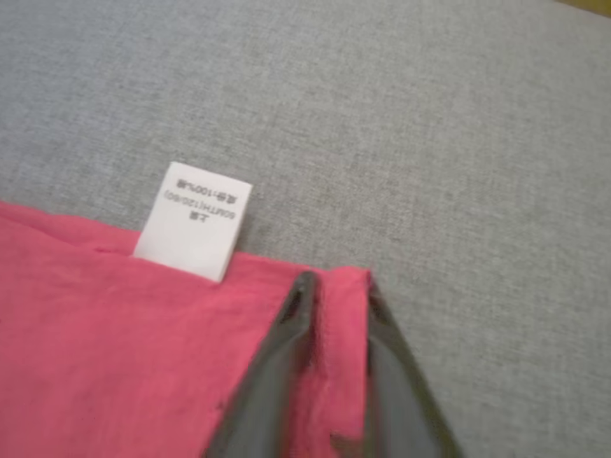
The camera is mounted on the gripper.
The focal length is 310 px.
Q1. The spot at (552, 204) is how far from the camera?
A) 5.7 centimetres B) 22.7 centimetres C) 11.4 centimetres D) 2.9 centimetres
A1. C) 11.4 centimetres

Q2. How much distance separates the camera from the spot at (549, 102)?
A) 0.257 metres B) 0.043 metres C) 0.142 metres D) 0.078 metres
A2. C) 0.142 metres

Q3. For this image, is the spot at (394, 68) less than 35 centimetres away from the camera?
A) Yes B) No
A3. A) Yes

